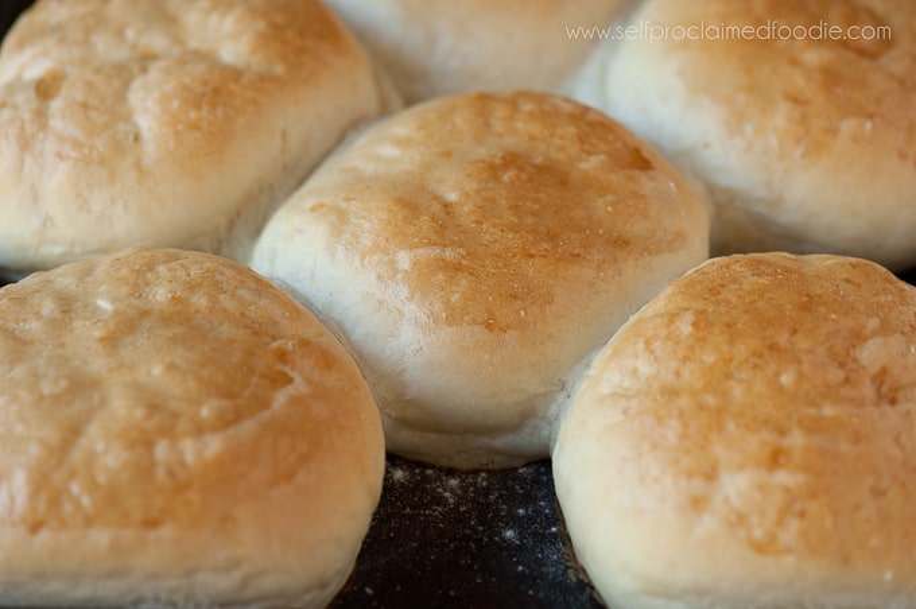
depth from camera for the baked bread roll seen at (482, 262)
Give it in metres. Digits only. 0.283
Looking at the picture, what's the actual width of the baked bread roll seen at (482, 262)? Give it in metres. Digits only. 0.073
